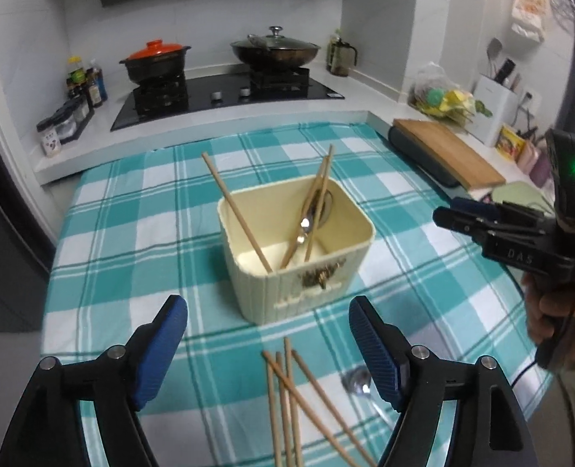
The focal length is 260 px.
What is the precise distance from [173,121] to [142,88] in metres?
0.251

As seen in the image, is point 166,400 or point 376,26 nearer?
point 166,400

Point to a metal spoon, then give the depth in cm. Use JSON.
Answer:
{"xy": [309, 218], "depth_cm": 35.8}

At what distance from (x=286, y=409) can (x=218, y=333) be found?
0.132 m

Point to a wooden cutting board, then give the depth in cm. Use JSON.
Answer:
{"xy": [445, 152], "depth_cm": 54.9}

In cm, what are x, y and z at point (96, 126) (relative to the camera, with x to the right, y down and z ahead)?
(-59.1, -33.8, 60.2)

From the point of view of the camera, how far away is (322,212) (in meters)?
0.356

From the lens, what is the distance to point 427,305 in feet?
1.176

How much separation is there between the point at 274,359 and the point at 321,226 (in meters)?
0.203

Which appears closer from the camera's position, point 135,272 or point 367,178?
point 135,272

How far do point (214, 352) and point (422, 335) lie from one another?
0.957 feet

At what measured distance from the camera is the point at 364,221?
0.995ft

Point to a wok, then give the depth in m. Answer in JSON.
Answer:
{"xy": [275, 51], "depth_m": 0.661}

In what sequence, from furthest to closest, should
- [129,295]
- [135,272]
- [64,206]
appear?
[64,206] > [135,272] > [129,295]

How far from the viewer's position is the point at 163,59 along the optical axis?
59.7cm

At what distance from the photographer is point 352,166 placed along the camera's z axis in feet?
1.947

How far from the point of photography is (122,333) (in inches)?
11.34

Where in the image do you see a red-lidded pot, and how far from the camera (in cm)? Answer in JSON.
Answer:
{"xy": [155, 62], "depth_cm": 58.8}

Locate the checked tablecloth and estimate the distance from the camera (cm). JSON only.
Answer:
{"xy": [134, 221], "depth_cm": 42.8}

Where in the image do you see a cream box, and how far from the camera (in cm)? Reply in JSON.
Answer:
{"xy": [302, 285], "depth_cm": 27.4}

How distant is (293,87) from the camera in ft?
2.653

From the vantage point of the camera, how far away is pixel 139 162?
1.804 feet

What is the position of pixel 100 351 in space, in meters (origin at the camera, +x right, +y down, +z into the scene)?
(-0.254, 0.165, 0.263)
